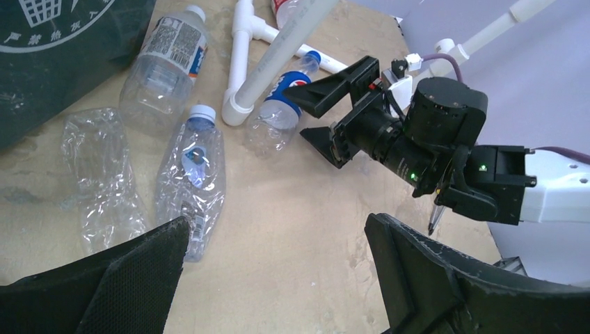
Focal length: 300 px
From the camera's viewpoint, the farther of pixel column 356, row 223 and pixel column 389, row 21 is pixel column 389, row 21.
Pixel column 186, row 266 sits 32.6 cm from the camera.
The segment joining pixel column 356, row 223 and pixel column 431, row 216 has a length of 20.7 cm.
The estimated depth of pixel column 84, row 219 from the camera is 28.1 cm.
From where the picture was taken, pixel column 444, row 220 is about 61.8 cm away.
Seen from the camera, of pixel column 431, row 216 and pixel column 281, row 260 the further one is pixel column 431, row 216.
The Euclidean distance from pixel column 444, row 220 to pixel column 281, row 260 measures 39.7 cm.
